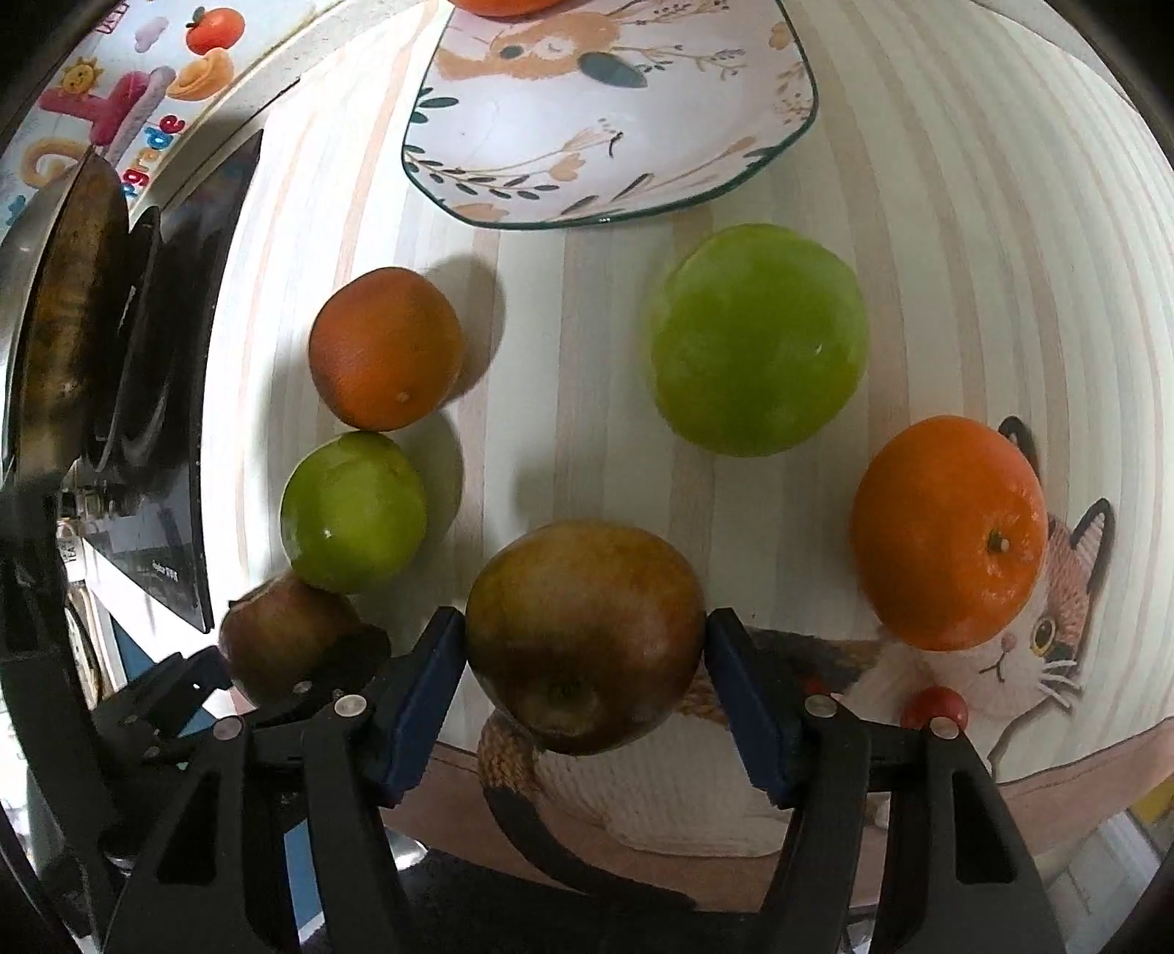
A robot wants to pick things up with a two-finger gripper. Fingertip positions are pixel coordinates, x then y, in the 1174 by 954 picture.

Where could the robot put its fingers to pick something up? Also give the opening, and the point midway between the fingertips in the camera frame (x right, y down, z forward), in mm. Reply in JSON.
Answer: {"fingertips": [[621, 318], [878, 406]], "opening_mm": 78, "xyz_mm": [46, -39, 114]}

